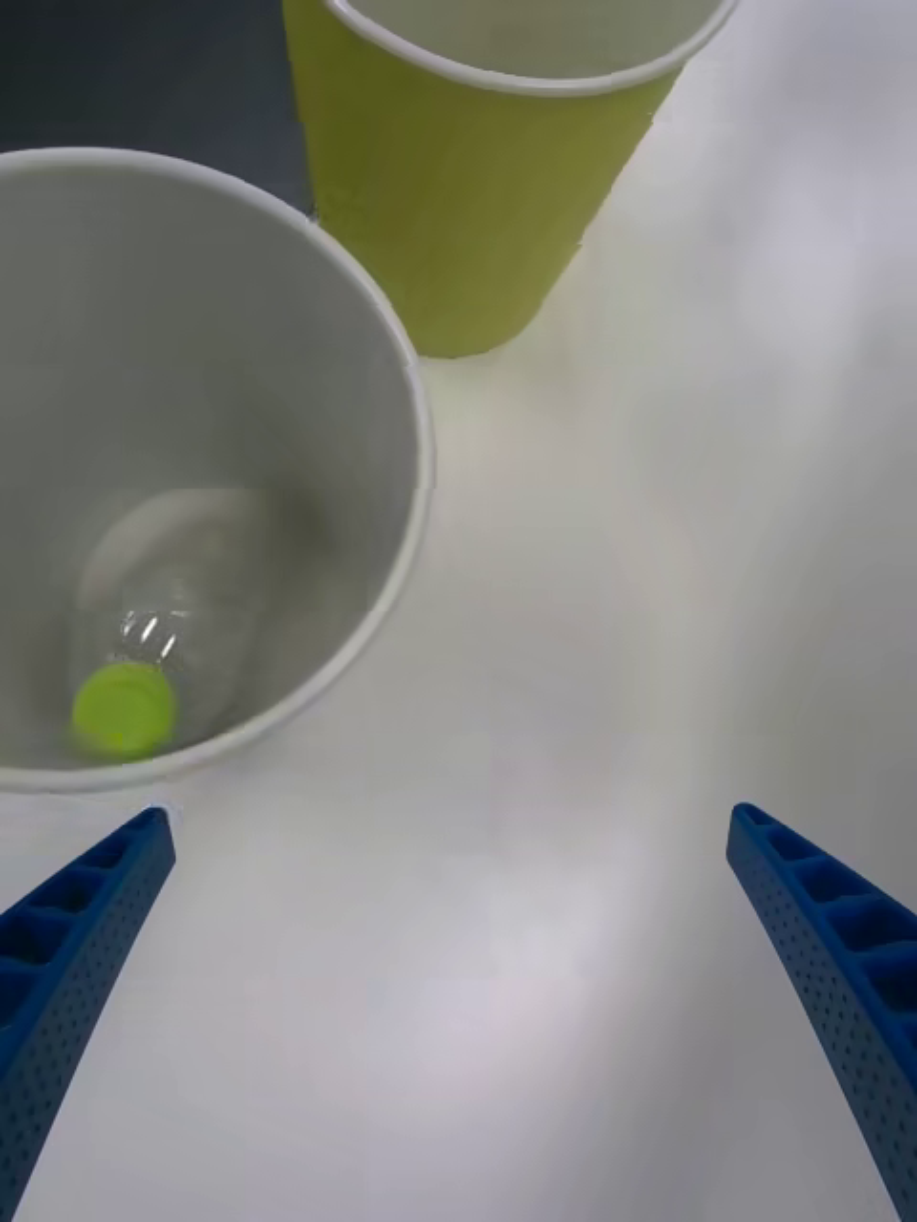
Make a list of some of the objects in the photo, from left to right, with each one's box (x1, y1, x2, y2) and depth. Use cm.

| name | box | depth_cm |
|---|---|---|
| white cup | [0, 149, 434, 790] | 31.8 |
| clear plastic bottle | [71, 489, 271, 760] | 44.3 |
| yellow cup | [285, 0, 736, 357] | 31.7 |

